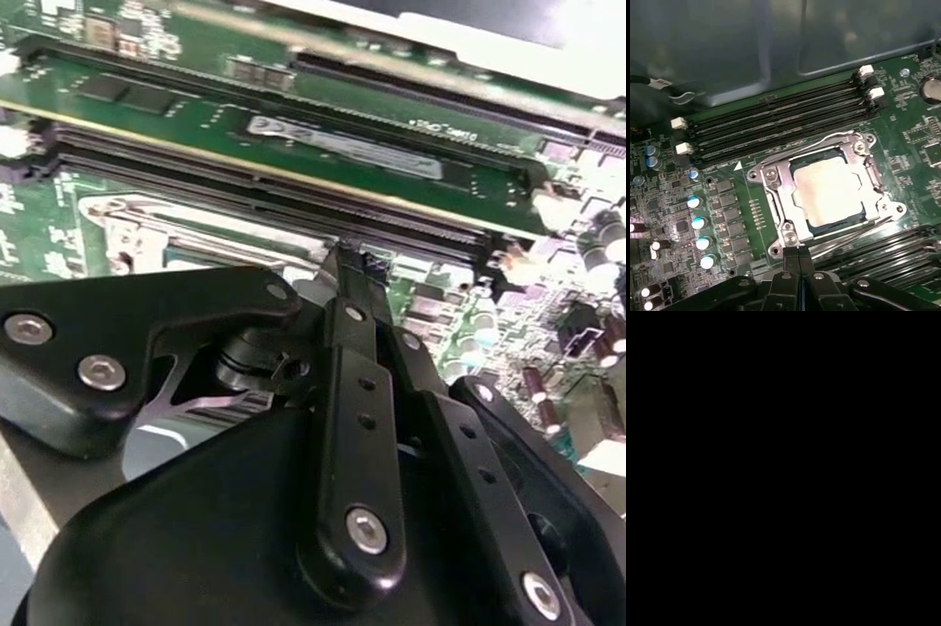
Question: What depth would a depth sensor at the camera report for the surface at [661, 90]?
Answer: 17.0 cm

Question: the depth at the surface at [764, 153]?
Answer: 19.5 cm

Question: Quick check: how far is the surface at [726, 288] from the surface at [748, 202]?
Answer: 8.5 cm

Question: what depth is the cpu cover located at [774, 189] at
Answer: 18.5 cm

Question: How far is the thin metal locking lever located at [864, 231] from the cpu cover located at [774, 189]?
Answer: 6.9 cm

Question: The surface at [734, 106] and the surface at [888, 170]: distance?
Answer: 12.9 cm

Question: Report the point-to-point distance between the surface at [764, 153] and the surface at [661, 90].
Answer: 8.3 cm

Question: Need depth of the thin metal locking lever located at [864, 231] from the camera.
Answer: 17.9 cm

